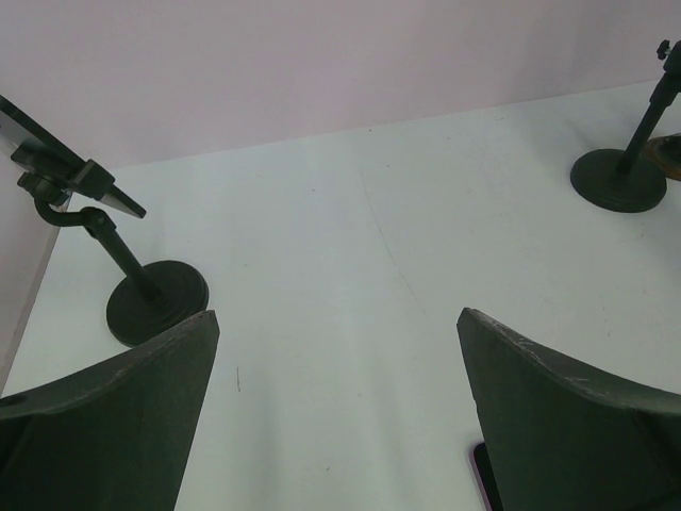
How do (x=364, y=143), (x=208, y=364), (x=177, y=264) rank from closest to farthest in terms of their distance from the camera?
(x=208, y=364), (x=177, y=264), (x=364, y=143)

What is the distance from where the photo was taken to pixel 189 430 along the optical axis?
0.120 meters

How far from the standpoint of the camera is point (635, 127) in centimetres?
62.2

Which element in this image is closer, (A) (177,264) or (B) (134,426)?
(B) (134,426)

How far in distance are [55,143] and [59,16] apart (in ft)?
1.034

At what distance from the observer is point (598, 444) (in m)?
0.069

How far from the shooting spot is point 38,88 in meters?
0.535

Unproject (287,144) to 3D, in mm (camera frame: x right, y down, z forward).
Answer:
(-88, -180, 653)

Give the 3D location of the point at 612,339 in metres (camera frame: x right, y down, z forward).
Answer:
(0.269, 0.081, 0.414)

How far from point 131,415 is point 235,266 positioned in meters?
0.429

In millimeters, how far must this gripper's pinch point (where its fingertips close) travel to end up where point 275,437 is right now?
277

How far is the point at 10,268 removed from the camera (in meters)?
0.526

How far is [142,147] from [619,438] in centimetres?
69.0

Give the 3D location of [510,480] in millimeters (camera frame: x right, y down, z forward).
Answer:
(42, 57, 105)

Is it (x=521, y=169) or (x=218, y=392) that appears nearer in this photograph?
(x=218, y=392)

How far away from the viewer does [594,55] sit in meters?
0.638

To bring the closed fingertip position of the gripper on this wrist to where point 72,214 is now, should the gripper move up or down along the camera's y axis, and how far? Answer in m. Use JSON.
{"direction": "up", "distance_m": 0.055}

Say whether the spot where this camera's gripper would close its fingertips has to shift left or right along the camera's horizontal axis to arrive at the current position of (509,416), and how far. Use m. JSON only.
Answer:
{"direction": "right", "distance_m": 0.044}

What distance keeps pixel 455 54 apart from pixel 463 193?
211mm

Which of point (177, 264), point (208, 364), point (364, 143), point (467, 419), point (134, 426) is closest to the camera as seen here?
point (134, 426)

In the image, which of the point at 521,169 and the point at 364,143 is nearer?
the point at 521,169

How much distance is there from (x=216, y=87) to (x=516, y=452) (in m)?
0.596

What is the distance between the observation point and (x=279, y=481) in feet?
1.162

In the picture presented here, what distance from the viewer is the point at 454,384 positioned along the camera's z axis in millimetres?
397

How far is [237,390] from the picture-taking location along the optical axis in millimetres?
408

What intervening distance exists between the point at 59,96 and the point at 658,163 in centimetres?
81.2

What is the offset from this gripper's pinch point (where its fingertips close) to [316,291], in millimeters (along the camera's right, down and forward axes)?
(-30, 19, 327)
